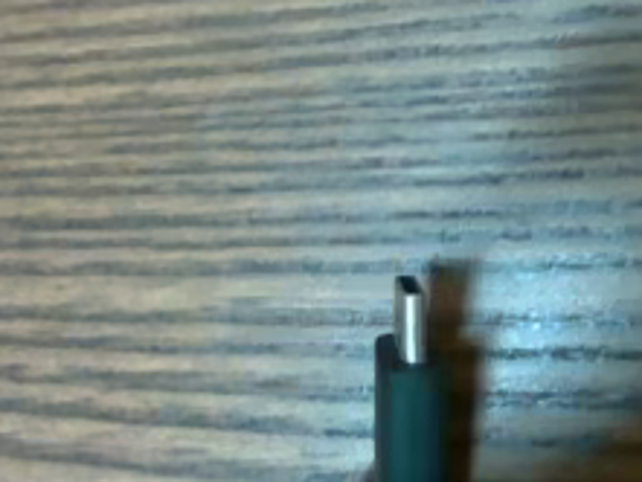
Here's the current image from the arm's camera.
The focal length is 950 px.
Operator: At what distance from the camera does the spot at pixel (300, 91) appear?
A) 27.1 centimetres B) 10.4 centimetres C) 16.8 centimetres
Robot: B) 10.4 centimetres
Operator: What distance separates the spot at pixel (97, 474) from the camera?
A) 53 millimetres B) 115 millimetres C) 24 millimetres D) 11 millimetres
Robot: B) 115 millimetres
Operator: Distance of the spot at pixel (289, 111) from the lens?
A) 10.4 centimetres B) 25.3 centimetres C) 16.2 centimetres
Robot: A) 10.4 centimetres
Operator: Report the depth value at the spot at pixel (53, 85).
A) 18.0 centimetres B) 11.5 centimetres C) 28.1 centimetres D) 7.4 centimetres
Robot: B) 11.5 centimetres
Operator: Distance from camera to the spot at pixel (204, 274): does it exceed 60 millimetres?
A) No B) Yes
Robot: B) Yes
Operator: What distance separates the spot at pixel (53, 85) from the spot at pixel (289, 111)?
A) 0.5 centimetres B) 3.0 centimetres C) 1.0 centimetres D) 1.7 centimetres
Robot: B) 3.0 centimetres
